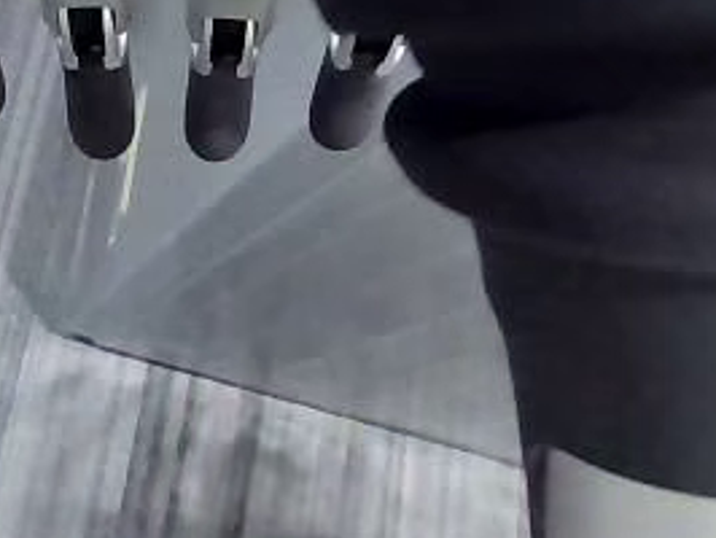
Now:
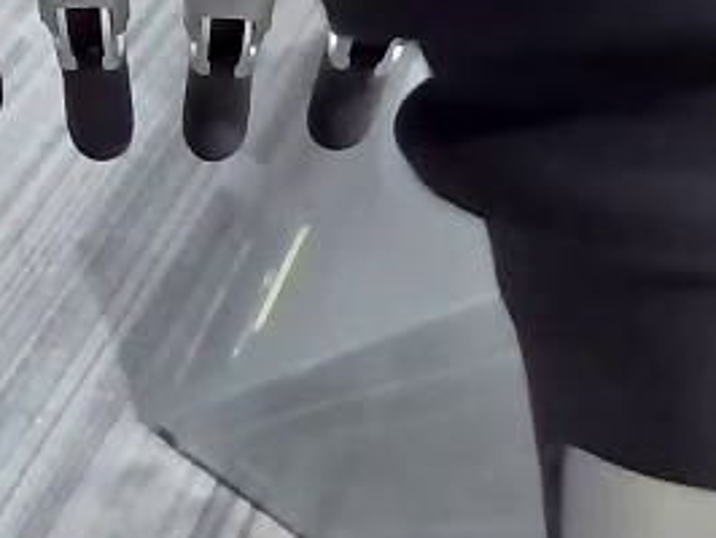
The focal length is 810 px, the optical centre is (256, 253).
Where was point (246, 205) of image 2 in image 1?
hidden
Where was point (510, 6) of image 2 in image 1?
on the gripper
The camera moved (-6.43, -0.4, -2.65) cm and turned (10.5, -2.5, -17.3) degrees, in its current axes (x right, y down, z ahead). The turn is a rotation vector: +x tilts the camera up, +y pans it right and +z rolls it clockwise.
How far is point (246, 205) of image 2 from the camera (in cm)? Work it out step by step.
In image 1: hidden, so can't triangulate
Depth by eye ≈ 71.2 cm
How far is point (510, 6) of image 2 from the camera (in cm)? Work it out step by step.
In image 1: it moves with the camera, so can't triangulate
Depth by eye ≈ 5.7 cm
